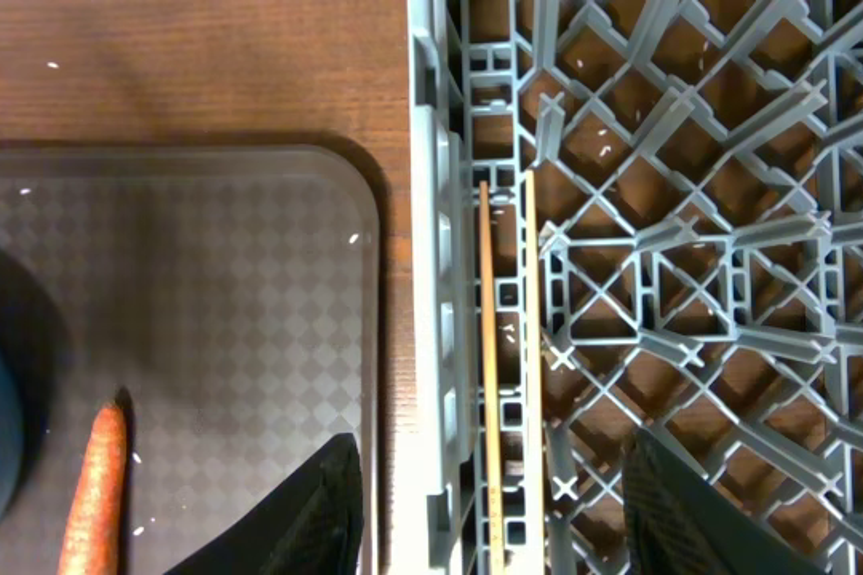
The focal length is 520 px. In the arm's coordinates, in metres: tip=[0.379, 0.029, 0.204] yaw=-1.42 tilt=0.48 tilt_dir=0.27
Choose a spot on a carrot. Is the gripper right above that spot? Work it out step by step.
Carrot: pixel (93, 521)
Where the gripper would land: (517, 364)
Gap right in the picture ≈ -0.246 m
Gap up in the picture ≈ -0.096 m
Picture right, in the arm's axes = (cos(yaw), sin(yaw)) = (cos(-1.42), sin(-1.42)) = (0.150, -0.989)
Picture up, in the arm's axes = (-sin(yaw), cos(yaw)) = (0.989, 0.150)
Move = gap right * picture right + gap up * picture up = -0.246 * (0.150, -0.989) + (-0.096) * (0.989, 0.150) = (-0.132, 0.229) m
Target = tip + move = (0.379, 0.029) + (-0.132, 0.229) = (0.247, 0.258) m
Distance to move = sqrt((-0.132)^2 + 0.229^2) = 0.264 m
Lined up (within 0.02 m)? 0.264 >= 0.02, so no
